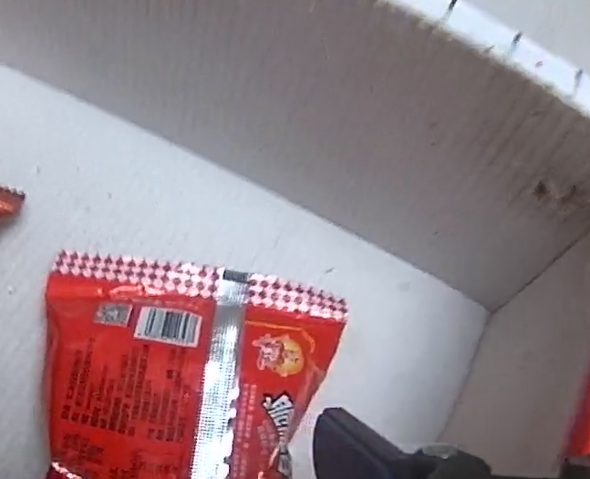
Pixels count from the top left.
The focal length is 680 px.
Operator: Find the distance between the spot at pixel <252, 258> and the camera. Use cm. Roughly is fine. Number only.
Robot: 25
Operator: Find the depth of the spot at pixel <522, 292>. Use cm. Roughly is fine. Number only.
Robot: 24
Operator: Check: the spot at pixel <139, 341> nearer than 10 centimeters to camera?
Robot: Nope.
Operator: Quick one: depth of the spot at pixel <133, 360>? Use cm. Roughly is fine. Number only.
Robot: 20
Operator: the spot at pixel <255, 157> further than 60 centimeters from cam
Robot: Nope.
